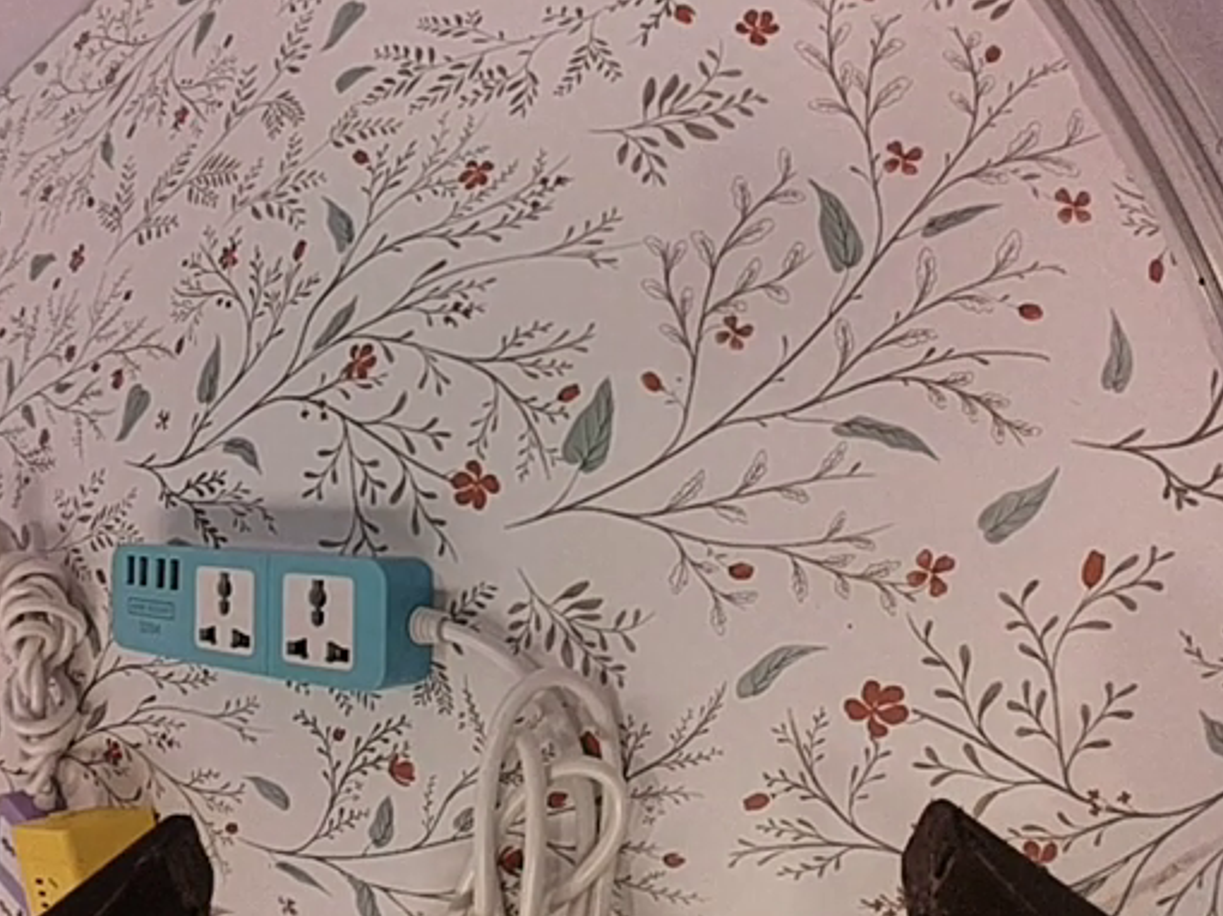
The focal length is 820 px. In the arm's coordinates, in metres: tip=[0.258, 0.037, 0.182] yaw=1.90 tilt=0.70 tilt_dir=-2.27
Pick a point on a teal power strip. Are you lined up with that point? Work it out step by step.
Teal power strip: at (317, 619)
Going straight down, the gripper lands at: (770, 680)
Offset right in the picture ≈ -0.157 m
Offset up in the picture ≈ 0.021 m
Picture right, in the arm's axes = (cos(yaw), sin(yaw)) = (cos(1.90), sin(1.90)) = (-0.323, 0.946)
Picture up, in the arm's axes = (-sin(yaw), cos(yaw)) = (-0.946, -0.323)
Move = offset right × picture right + offset up × picture up = -0.157 × (-0.323, 0.946) + 0.021 × (-0.946, -0.323) = (0.031, -0.155) m
Goal = tip + move = (0.258, 0.037) + (0.031, -0.155) = (0.289, -0.118) m
Length of the move = √(0.031² + (-0.155)²) = 0.158 m
Lined up (within 0.02 m)? 0.158 ≥ 0.02, so no
